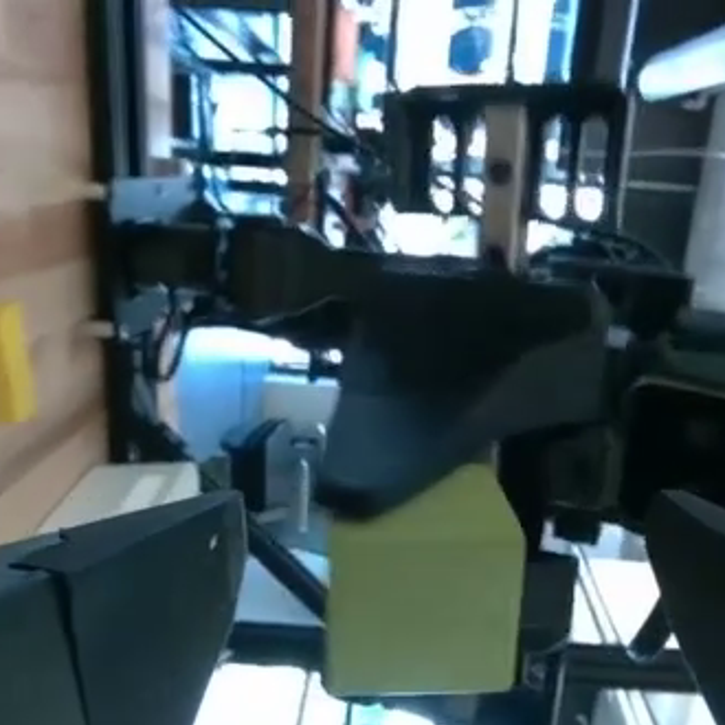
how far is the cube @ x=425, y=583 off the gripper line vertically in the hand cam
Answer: 0.9 centimeters down.
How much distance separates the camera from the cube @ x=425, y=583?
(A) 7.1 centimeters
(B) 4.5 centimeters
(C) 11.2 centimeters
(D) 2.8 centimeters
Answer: C
